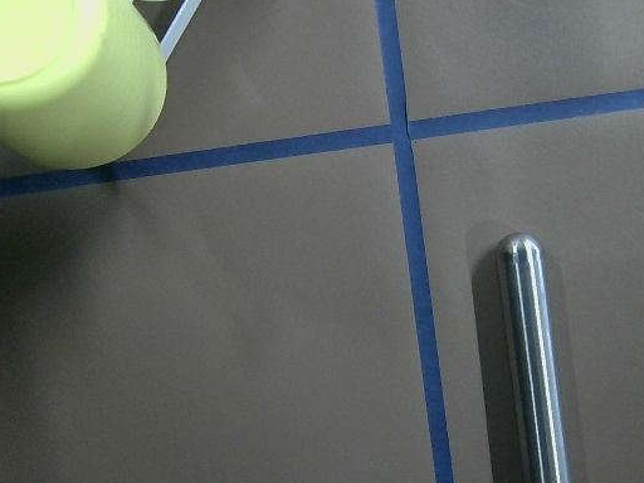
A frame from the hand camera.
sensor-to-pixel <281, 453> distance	32 cm
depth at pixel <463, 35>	30 cm
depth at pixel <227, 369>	32 cm
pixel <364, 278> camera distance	31 cm
